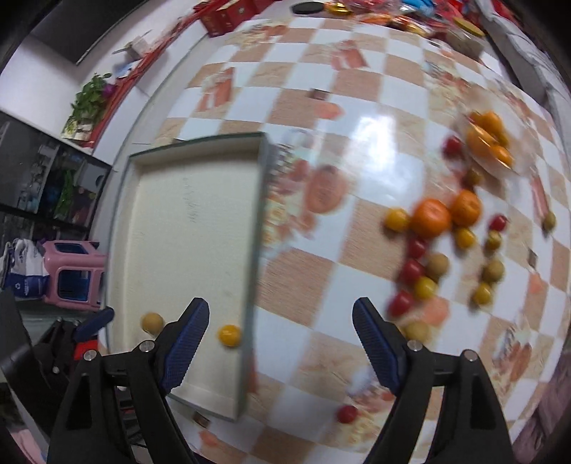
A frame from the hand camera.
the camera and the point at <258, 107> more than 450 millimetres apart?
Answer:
nope
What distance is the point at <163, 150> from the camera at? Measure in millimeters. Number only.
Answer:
231
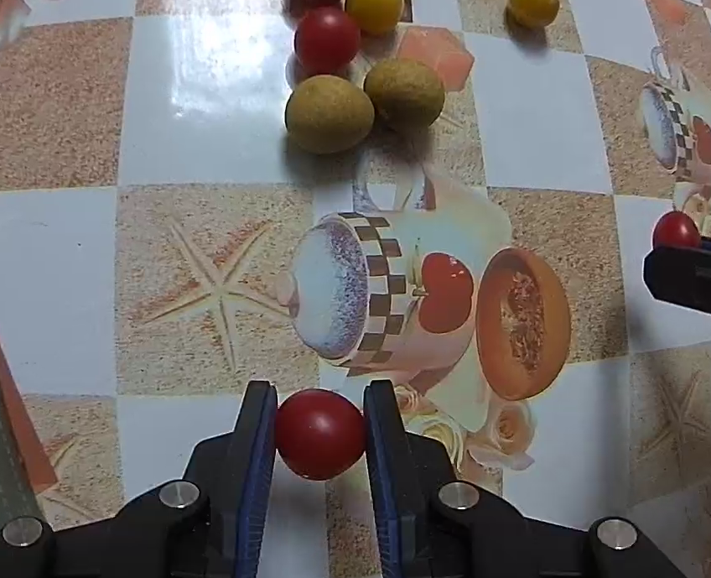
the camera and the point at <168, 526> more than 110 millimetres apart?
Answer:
nope
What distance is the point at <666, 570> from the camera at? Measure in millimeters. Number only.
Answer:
57
